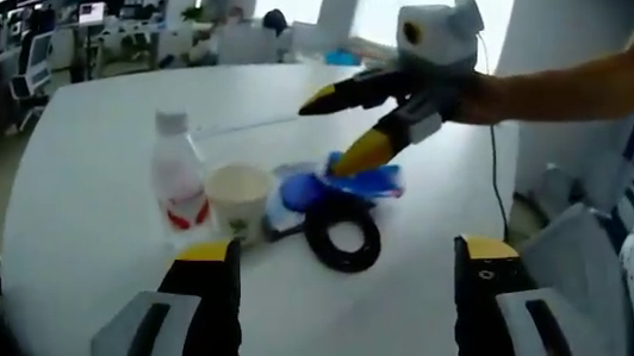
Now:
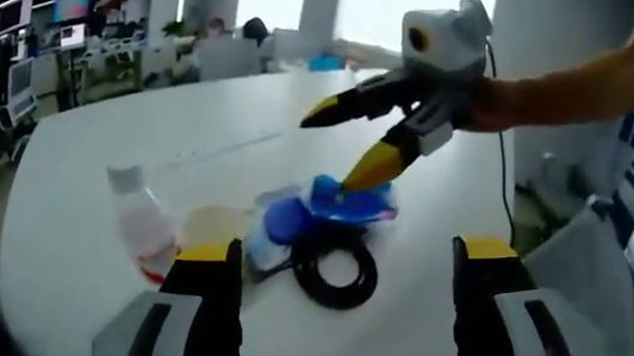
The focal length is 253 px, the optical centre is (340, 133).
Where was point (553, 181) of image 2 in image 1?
[555, 194]
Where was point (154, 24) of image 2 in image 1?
[173, 8]
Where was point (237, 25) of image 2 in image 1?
[256, 15]
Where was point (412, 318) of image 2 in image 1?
[411, 288]
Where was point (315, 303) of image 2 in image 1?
[324, 265]
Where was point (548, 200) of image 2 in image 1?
[549, 212]
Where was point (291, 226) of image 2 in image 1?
[305, 197]
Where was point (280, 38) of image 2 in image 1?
[299, 31]
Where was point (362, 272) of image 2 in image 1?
[367, 242]
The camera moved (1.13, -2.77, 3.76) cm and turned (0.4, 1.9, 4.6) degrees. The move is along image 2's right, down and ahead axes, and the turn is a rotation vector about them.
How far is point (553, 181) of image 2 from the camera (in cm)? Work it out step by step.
Same point in image 1: (555, 194)
Lens distortion: too large to triangulate
Depth by eye ~ 119.3 cm
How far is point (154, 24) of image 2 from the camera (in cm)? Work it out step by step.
Same point in image 1: (173, 8)
Lens distortion: too large to triangulate
Depth by eye ~ 380.7 cm
